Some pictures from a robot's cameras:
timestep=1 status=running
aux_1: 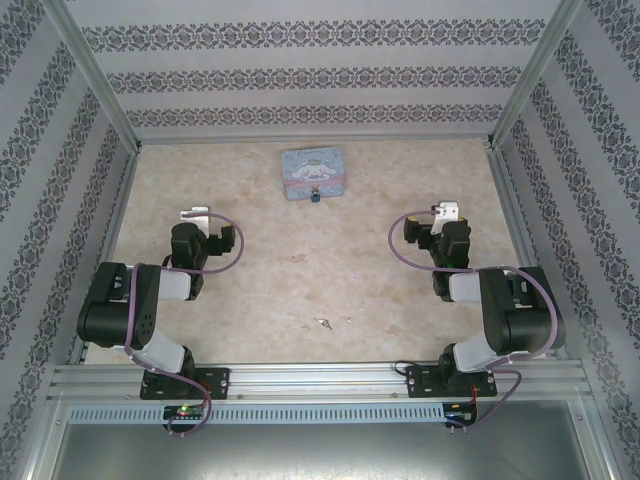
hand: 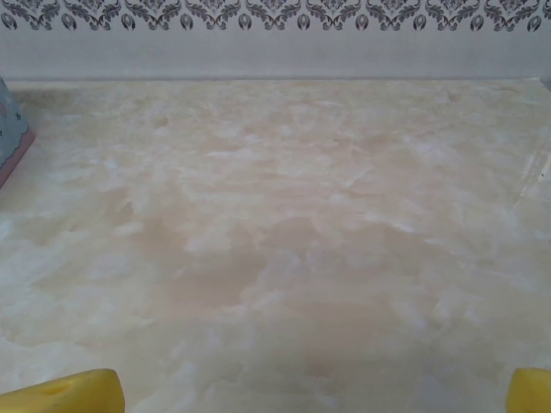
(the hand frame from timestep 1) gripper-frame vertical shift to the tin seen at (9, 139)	0.6 in up.
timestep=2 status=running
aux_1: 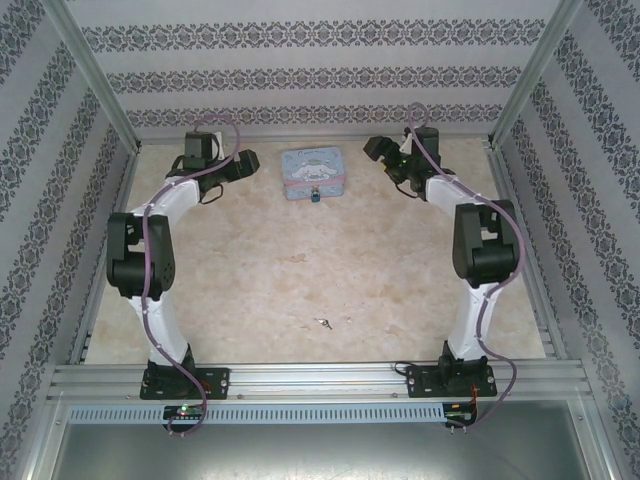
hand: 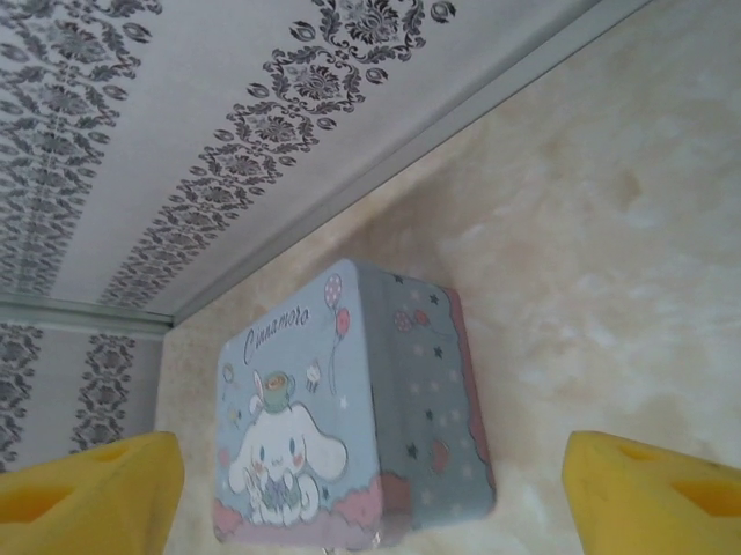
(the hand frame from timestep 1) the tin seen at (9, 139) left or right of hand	Left.
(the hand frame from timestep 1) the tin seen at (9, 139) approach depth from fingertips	8.8 in.
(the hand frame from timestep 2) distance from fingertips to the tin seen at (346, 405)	4.4 in.
